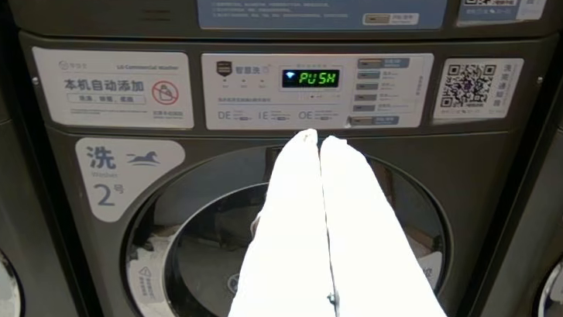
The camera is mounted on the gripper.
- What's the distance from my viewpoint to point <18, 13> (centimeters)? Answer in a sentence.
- The estimated depth of point <18, 13> from the camera is 58.2 cm.
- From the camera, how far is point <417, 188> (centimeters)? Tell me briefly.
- The depth at point <417, 188> is 74.2 cm.
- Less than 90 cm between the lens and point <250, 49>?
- Yes
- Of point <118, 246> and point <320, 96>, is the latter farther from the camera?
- No
